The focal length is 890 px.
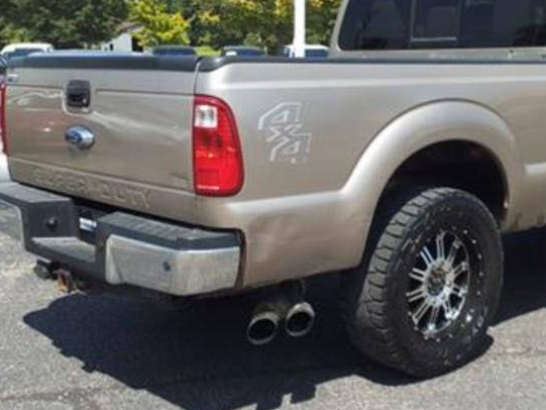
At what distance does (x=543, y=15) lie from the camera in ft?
15.4

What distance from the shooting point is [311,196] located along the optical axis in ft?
11.5

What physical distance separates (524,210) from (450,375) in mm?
945

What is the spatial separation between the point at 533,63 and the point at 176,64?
1.95 m

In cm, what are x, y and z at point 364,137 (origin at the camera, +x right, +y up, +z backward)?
(38, 28, -363)

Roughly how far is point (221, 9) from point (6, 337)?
20272 mm

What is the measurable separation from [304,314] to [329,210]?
1.60 ft

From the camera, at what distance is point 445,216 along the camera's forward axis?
399 cm

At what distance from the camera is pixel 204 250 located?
10.8 feet

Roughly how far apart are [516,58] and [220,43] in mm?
43871

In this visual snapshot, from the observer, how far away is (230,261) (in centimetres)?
335

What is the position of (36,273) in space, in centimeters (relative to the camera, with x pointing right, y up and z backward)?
(-114, -33, -445)

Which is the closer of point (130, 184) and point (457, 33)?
point (130, 184)

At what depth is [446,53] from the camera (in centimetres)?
514

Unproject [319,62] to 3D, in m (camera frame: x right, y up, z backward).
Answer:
(0.19, 0.57, -3.52)

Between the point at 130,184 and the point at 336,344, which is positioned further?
the point at 336,344

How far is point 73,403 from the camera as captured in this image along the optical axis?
13.1 ft

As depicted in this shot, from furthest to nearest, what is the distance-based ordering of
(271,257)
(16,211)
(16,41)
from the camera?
(16,41) → (16,211) → (271,257)

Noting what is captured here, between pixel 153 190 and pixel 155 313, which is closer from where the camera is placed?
pixel 153 190

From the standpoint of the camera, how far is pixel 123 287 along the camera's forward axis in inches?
147

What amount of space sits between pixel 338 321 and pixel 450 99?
1.68 metres

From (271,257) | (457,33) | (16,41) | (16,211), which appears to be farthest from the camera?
(16,41)

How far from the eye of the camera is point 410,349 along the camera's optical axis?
12.9ft
